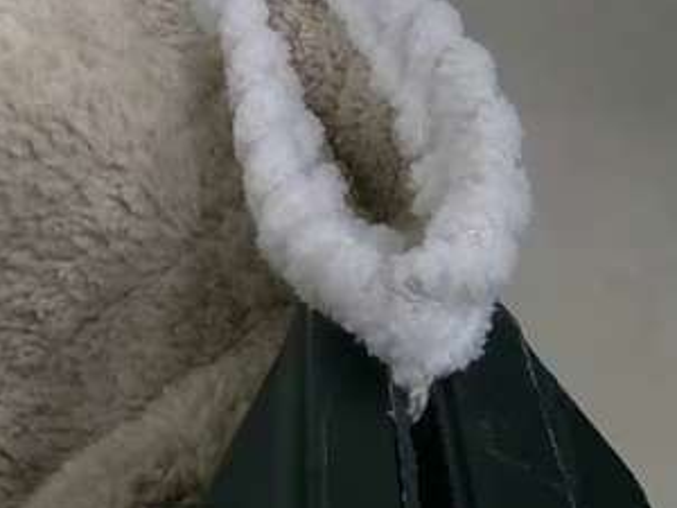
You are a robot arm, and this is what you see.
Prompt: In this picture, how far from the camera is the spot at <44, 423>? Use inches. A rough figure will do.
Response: roughly 3 inches

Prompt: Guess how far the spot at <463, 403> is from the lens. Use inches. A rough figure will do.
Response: roughly 3 inches

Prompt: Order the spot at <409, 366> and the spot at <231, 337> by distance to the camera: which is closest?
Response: the spot at <409, 366>

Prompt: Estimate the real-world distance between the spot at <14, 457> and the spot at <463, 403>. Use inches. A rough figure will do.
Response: roughly 2 inches

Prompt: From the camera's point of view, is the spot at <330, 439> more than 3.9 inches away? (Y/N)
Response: N

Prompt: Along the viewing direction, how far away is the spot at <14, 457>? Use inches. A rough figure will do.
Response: roughly 3 inches

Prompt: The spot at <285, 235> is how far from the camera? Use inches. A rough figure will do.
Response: roughly 3 inches

